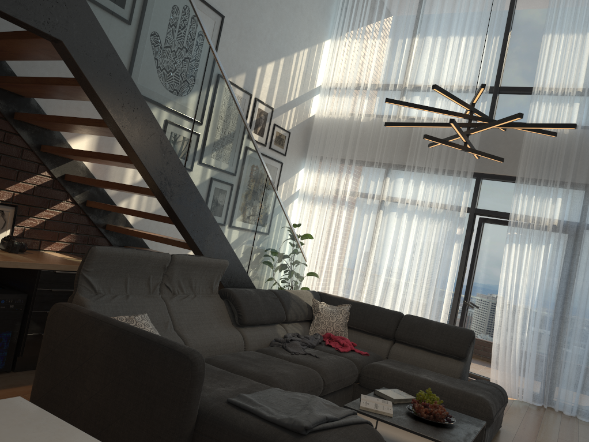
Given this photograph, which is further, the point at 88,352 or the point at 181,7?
the point at 181,7

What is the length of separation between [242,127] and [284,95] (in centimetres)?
270

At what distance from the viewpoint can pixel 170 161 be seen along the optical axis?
11.3 feet

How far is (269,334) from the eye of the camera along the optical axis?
4.10m

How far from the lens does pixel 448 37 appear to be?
6532mm

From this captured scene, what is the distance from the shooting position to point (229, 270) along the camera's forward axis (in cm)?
421

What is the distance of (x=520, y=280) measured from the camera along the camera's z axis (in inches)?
227

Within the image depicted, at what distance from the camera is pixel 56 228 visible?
4.14 metres

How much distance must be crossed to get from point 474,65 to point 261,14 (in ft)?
8.76

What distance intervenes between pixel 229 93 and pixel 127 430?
8.24ft

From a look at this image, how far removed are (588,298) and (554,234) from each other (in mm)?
755

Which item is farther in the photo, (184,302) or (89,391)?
(184,302)

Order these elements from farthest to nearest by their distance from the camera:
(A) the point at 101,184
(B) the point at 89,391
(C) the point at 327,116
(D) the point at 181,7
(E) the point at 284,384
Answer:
(C) the point at 327,116 > (A) the point at 101,184 > (D) the point at 181,7 > (E) the point at 284,384 > (B) the point at 89,391

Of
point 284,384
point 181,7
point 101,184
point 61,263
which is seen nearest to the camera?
point 284,384

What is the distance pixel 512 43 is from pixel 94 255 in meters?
5.75

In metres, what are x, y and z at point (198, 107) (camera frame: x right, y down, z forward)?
(-0.69, -0.81, 3.66)

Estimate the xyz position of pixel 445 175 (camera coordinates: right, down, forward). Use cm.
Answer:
(186, -56, 627)

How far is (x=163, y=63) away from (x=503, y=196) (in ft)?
14.8

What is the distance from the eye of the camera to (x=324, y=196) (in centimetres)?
701

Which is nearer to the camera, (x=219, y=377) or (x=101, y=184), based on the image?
(x=219, y=377)

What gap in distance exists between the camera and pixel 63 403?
102 inches

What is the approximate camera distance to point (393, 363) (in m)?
4.18

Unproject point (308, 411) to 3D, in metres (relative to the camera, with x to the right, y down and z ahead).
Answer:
(0.07, 0.89, 2.38)
